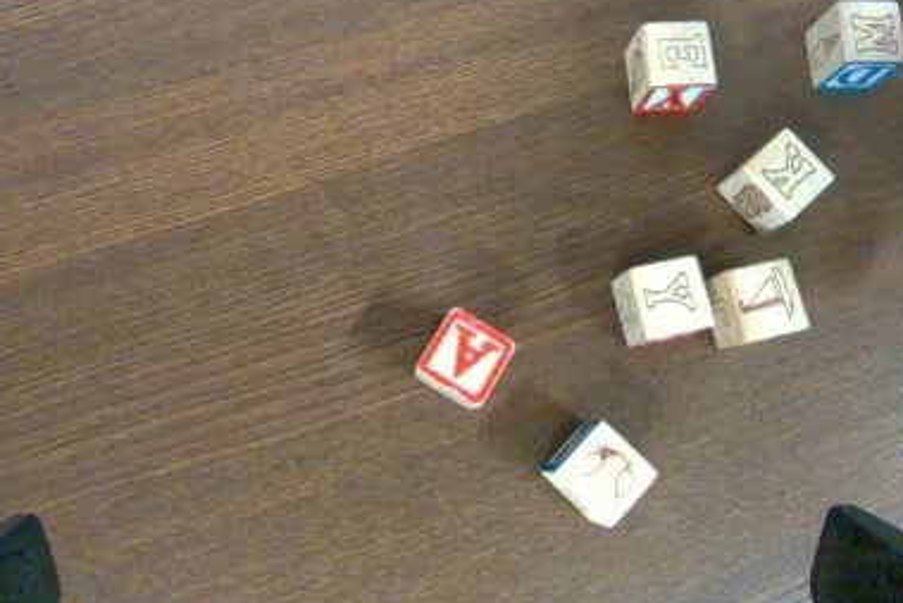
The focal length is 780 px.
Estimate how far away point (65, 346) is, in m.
0.329
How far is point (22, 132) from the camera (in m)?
0.349
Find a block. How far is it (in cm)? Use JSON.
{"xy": [599, 473], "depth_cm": 30.3}
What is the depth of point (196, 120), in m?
0.355
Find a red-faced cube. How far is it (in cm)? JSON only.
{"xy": [468, 353], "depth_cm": 30.8}
